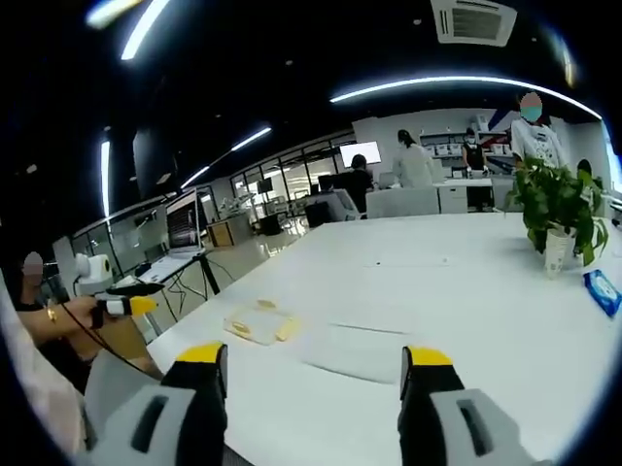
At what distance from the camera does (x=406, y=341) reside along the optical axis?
30.0cm

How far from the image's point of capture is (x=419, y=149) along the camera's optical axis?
74.95 inches

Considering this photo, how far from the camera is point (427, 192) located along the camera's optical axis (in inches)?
40.91

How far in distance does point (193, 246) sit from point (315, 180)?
16.624ft

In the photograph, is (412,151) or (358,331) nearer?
(358,331)

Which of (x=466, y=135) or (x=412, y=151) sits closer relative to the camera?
(x=412, y=151)

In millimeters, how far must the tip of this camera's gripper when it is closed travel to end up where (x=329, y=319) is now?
309

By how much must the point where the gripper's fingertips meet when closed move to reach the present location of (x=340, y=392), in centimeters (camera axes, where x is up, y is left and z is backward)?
(-15.4, -3.1, -11.4)

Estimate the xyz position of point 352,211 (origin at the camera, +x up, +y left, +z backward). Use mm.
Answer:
(457, -497, -2452)

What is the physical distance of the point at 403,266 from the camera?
553mm

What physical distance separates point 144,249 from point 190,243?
16.152ft

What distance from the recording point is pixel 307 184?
5261mm

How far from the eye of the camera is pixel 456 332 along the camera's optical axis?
27.0cm

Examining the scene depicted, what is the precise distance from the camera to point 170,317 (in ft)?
6.317

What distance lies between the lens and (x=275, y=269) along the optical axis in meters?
0.779

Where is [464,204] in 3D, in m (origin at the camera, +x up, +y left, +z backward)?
(0.580, -2.002, -2.104)

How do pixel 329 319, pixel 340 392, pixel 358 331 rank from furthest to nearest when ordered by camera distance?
pixel 329 319 → pixel 358 331 → pixel 340 392

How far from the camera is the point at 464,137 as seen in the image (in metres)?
3.181

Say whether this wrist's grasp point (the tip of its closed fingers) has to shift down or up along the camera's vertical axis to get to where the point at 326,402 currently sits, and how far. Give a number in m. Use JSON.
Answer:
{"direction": "down", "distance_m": 0.163}

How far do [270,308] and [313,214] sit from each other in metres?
4.135

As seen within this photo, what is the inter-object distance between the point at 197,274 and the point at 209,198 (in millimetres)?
2511

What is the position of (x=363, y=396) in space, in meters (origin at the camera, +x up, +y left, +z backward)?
(-0.207, -0.073, -0.224)

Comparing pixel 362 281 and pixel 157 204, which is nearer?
pixel 362 281

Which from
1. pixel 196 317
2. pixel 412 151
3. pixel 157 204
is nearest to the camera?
pixel 196 317

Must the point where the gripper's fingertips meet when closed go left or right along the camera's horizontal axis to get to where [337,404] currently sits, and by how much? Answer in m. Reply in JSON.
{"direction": "right", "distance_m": 0.025}

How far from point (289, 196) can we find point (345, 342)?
202.83 inches

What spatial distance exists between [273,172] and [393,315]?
17.403ft
